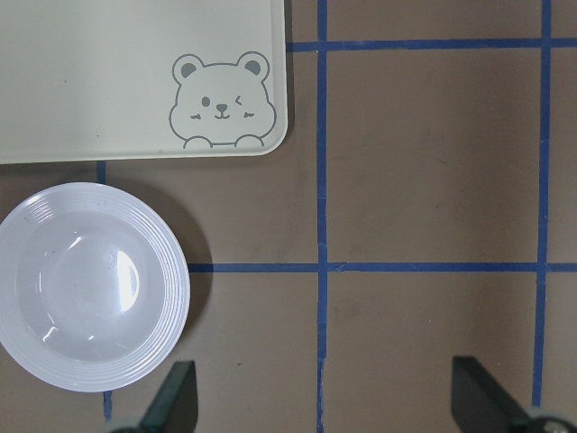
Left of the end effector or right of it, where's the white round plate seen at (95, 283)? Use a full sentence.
In this image, the white round plate sits on the gripper's left.
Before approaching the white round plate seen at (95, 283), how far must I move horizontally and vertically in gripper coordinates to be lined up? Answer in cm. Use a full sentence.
Aligning the claw with the white round plate seen at (95, 283) in the gripper frame takes 23cm to the left and 4cm down.
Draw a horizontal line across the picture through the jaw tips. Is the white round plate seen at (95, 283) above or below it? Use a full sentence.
In the picture, the white round plate seen at (95, 283) is above the jaw tips.
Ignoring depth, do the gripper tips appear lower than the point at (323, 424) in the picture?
No.
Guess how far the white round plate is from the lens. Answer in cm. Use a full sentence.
The distance between the lens and the white round plate is 46cm.
